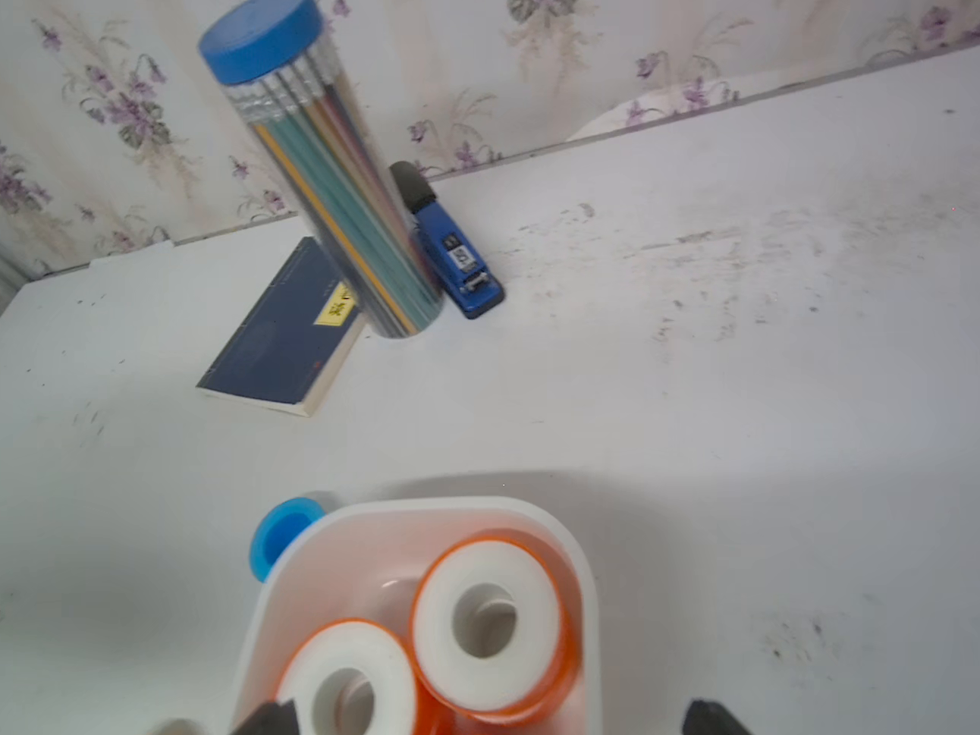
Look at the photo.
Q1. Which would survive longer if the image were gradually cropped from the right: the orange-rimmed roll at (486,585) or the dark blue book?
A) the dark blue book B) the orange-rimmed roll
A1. A

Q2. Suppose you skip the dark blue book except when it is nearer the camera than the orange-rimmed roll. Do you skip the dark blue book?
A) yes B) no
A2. A

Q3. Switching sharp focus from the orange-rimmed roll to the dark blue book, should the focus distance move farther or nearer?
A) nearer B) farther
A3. B

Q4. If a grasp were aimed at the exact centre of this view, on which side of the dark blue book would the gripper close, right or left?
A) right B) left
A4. A

